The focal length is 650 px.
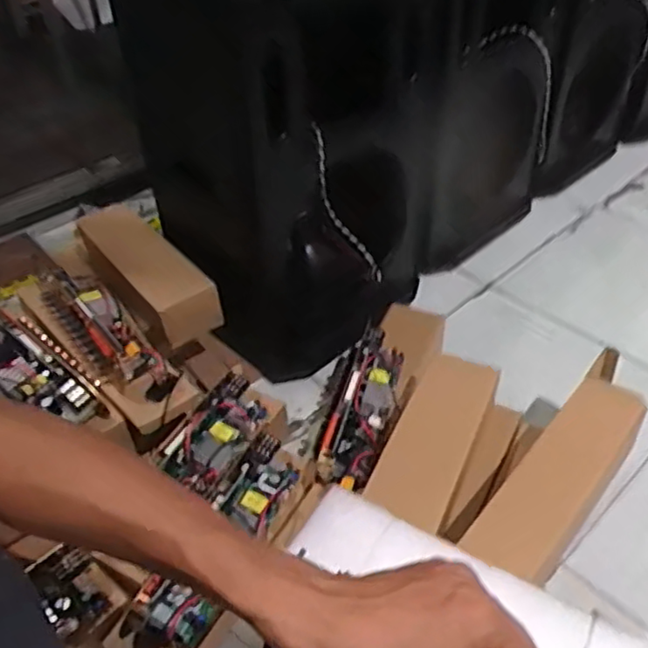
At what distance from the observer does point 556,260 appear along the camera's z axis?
1288 mm

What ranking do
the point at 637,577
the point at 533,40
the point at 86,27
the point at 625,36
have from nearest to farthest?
1. the point at 637,577
2. the point at 533,40
3. the point at 625,36
4. the point at 86,27

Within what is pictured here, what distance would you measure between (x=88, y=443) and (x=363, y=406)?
536mm

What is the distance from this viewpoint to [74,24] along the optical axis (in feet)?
6.66

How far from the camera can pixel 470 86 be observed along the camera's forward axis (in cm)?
104.5

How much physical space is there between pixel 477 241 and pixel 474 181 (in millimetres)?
141

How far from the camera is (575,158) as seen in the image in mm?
1449

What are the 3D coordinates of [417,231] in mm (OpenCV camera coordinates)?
(166, -165, 1168)

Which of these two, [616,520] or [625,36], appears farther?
[625,36]

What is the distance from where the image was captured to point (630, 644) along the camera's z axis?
43.2 cm

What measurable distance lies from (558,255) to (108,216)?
0.86 metres

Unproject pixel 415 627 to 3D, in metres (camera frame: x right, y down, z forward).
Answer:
(0.042, 0.139, 0.300)

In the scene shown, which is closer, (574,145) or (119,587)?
(119,587)

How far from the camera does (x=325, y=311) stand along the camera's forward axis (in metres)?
1.08

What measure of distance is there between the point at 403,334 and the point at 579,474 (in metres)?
0.36

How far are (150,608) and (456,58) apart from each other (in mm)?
856

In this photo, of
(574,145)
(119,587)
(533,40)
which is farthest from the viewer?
(574,145)

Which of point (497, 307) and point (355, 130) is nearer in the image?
point (355, 130)

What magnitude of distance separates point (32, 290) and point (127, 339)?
0.24 meters

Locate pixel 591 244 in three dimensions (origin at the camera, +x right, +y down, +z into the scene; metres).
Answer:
(0.544, -0.161, 1.327)

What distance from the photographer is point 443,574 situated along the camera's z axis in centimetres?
31.5

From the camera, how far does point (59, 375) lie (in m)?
0.80

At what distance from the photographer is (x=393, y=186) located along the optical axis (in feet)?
3.63
